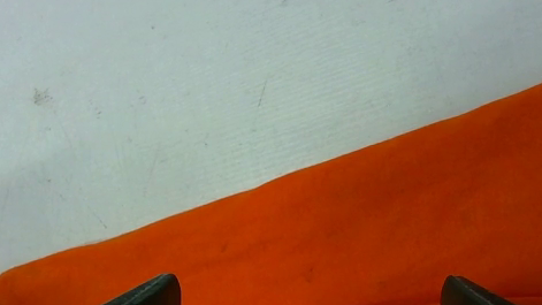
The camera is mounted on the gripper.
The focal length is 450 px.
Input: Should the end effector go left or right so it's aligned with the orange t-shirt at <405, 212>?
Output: Right
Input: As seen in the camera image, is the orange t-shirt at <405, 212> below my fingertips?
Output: No
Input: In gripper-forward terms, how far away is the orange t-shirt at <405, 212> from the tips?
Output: Approximately 3.2 inches
